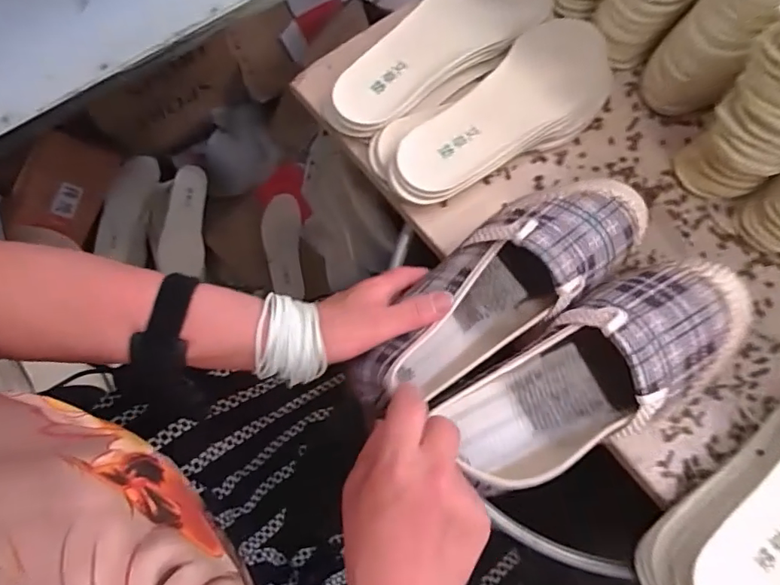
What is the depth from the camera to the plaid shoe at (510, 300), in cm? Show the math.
Edge pixels: (352, 392), (635, 190)
Actual span across the line of sight ~ 25.1 cm
Apparent span = sqrt((635 - 352)**2 + (392 - 190)**2) = 348 px
Focal length ~ 520 px
Depth = focal length * actual span / apparent span = 520 * 25.1 / 348 = 37.5 cm
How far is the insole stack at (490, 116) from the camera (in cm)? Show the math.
Edge pixels: (405, 201), (601, 32)
Actual span across the line of sight ~ 24.5 cm
Apparent span = sqrt((601 - 405)**2 + (201 - 32)**2) = 259 px
Depth = focal length * actual span / apparent span = 520 * 24.5 / 259 = 49.2 cm
